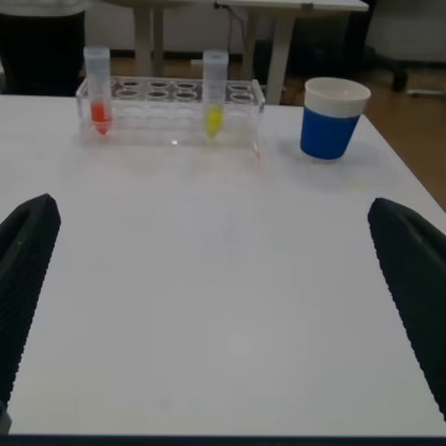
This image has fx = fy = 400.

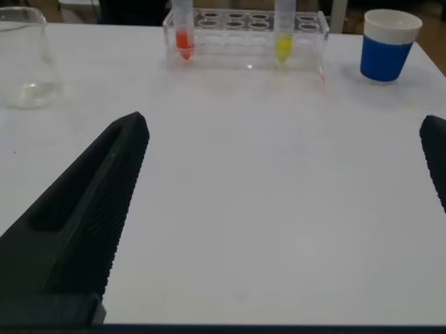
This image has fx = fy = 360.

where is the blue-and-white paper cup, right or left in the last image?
Right.

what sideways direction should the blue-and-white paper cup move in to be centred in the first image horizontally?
Left.

